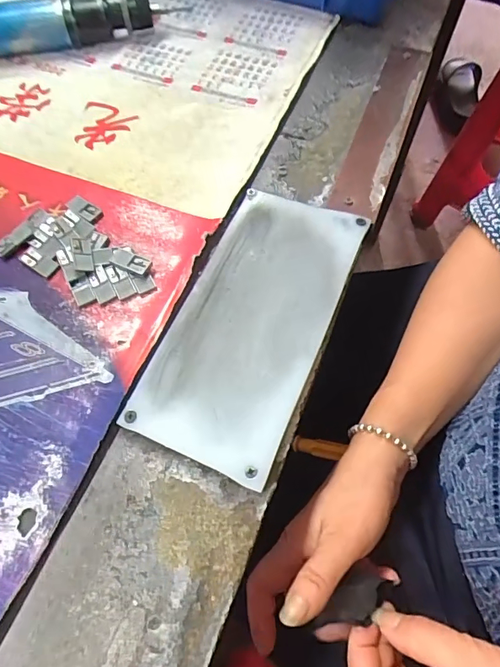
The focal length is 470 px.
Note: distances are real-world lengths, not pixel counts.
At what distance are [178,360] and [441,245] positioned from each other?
3.499ft

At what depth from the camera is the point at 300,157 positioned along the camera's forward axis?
37.8 centimetres

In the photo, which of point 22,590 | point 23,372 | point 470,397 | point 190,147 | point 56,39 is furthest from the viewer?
point 56,39

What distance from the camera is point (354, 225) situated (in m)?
0.33

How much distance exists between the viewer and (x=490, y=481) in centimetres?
29.1

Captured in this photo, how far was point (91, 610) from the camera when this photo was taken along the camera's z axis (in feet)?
0.79

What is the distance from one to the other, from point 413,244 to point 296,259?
37.21 inches

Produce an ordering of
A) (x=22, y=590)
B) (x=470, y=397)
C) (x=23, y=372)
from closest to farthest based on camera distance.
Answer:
(x=22, y=590)
(x=23, y=372)
(x=470, y=397)

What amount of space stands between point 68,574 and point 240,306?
18.2 cm

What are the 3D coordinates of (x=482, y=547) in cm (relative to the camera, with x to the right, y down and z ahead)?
(14.5, 13.4, 29.2)

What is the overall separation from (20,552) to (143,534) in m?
0.07

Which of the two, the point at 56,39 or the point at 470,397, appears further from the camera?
the point at 56,39

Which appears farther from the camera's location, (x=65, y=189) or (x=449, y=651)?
(x=65, y=189)

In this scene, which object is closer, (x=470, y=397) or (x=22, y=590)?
(x=22, y=590)

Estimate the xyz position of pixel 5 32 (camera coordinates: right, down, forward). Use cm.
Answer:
(-22.6, -27.8, 43.3)

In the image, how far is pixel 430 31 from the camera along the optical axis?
43.4cm

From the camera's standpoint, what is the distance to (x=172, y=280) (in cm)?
32.8

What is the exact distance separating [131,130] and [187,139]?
5.0 cm

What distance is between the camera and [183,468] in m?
0.27

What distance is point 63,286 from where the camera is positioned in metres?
0.33

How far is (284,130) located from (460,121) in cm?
117.4

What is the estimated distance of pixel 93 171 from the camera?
37.7 cm

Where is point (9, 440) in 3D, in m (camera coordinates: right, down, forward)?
(-0.144, 0.064, 0.280)
